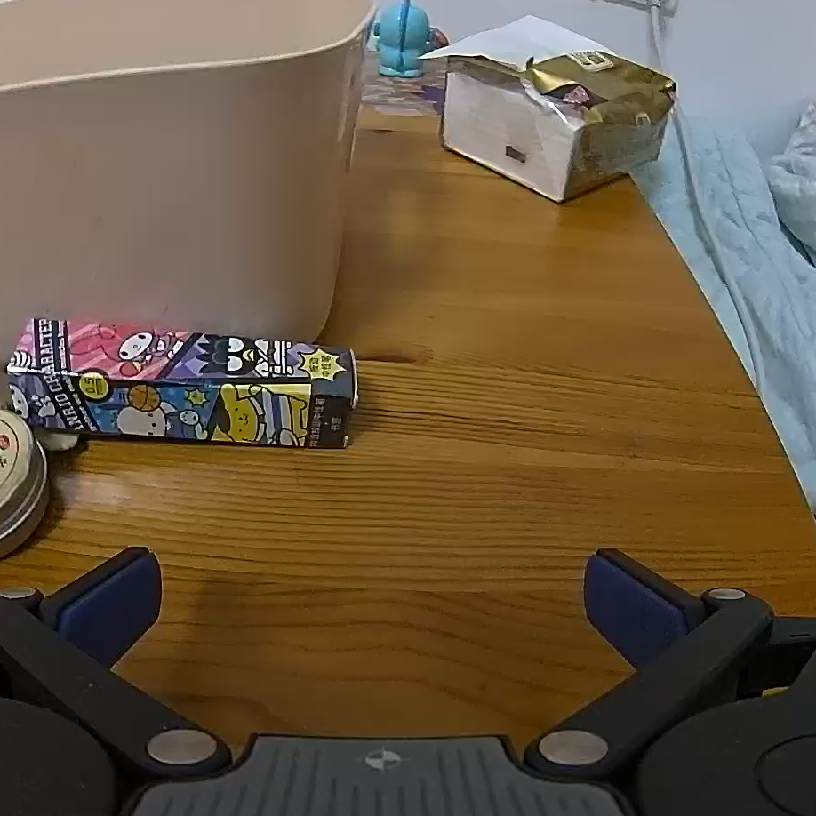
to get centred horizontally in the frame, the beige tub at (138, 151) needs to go right.
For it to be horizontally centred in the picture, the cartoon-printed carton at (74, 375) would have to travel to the right.
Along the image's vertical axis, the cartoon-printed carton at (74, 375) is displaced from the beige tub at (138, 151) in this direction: down.
